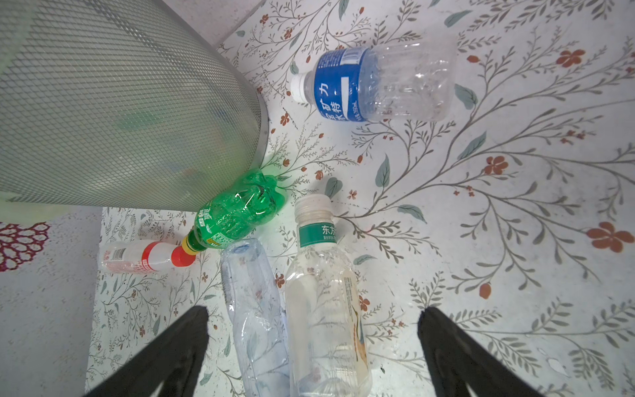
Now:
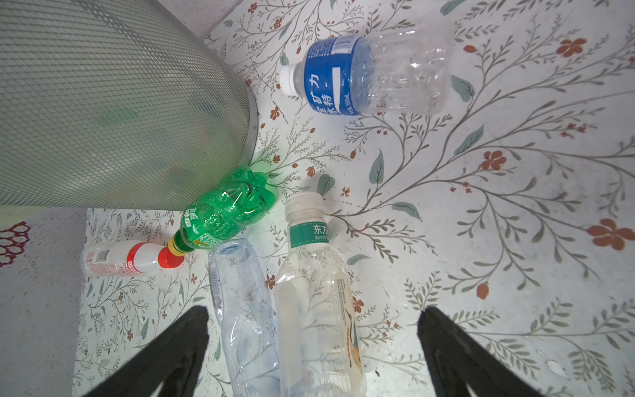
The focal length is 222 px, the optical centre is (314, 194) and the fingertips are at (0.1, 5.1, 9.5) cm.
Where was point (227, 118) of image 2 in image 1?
[240, 124]
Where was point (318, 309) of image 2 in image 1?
[325, 307]
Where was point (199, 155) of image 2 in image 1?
[214, 158]
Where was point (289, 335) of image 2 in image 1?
[298, 332]
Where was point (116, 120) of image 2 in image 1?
[138, 126]
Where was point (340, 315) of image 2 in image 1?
[347, 312]
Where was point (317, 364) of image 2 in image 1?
[325, 361]
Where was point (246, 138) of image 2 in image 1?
[257, 143]
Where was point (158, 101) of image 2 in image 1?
[178, 108]
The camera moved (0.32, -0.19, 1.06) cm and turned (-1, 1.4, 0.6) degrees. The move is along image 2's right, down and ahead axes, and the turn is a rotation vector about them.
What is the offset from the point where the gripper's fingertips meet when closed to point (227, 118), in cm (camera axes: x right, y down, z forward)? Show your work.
Same point in image 1: (240, 124)
Lens distortion: small
With the camera's turn undone = (240, 124) rotated by (1, -1.4, -0.6) degrees = (233, 120)
Parallax in x = 233 - 227 = 6 px, too small to triangulate
Depth: about 26.7 cm
Right of the camera: about -10.6 cm
Down from the camera: about -8.6 cm
Offset = (right, down, depth) - fingertips = (-10.6, -8.6, 26.7) - (0.1, 5.1, 9.5) = (-10.7, -13.7, 17.2) cm
Would the fingertips close on that exact spot? no
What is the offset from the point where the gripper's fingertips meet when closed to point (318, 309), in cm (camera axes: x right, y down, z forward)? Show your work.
Same point in image 1: (325, 307)
Lens distortion: small
With the camera's turn undone = (325, 307) rotated by (1, -1.4, -0.6) degrees = (321, 302)
Parallax in y = 302 - 309 = -7 px, too small to triangulate
Depth: about 17.6 cm
Right of the camera: about 0.3 cm
Down from the camera: about 8.5 cm
Offset = (right, down, depth) - fingertips = (0.3, 8.5, 17.6) - (0.1, 5.1, 9.5) = (0.2, 3.4, 8.1) cm
Would the fingertips close on that exact spot? no
